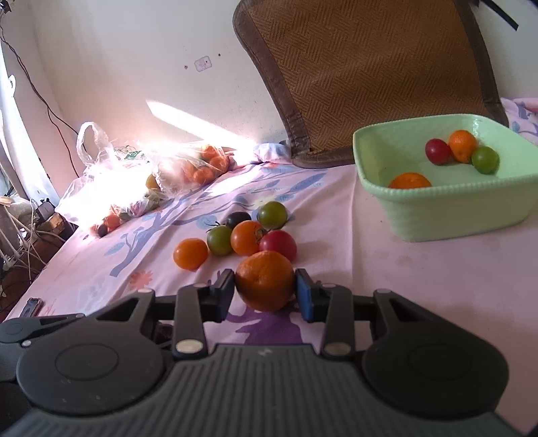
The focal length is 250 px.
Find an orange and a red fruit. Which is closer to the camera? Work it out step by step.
Orange: at (264, 276), depth ≈ 12.6 cm
Red fruit: at (279, 241), depth ≈ 19.1 cm
Depths: 12.6 < 19.1
Closer to the camera: orange
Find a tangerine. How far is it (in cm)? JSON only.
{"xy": [191, 252], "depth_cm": 22.7}
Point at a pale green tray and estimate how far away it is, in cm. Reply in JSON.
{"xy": [466, 202], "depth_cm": 12.0}
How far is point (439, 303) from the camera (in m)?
0.12
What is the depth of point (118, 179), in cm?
45.1
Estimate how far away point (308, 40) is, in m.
0.32
